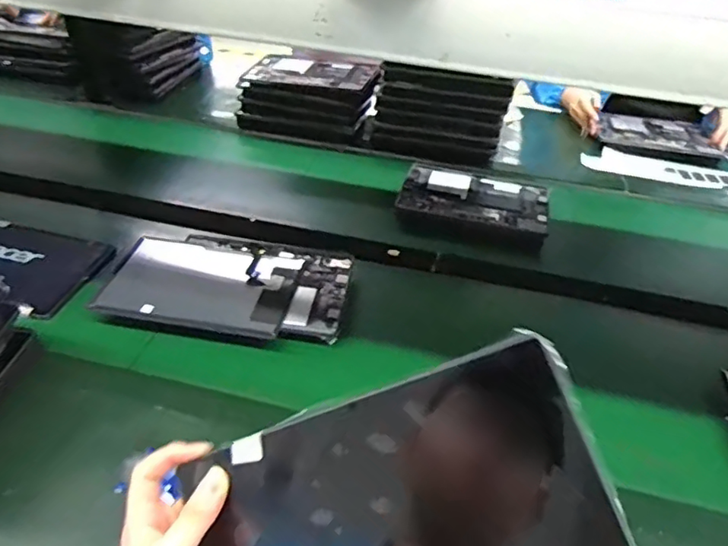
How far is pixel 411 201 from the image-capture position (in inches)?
37.38

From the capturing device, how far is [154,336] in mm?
715

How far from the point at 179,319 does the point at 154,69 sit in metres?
0.792

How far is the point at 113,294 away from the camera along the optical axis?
737 millimetres

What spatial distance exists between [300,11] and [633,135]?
3.542 feet

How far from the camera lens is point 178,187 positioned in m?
1.077

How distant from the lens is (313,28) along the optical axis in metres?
0.363

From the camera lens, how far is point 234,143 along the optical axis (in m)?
1.197

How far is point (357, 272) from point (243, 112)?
55.8 centimetres

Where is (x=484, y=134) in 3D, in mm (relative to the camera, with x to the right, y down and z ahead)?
(239, -274, 1106)

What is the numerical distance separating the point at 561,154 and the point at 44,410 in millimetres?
1177

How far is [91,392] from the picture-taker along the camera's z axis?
24.62 inches

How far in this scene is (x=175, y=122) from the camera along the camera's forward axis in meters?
1.198

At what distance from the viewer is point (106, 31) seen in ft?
3.972

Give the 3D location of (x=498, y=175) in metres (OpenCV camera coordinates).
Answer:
(0.256, -0.186, 1.059)

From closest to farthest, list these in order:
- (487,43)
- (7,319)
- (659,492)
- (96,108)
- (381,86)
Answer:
(487,43)
(659,492)
(7,319)
(381,86)
(96,108)

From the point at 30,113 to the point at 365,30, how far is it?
122.8cm

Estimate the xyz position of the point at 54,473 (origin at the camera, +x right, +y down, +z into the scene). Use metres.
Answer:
(-0.318, 0.206, 0.573)

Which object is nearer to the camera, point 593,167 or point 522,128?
point 593,167

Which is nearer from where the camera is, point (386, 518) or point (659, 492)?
point (659, 492)

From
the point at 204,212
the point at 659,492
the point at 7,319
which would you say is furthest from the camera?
the point at 204,212

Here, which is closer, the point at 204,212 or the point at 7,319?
the point at 7,319

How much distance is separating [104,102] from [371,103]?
625 millimetres
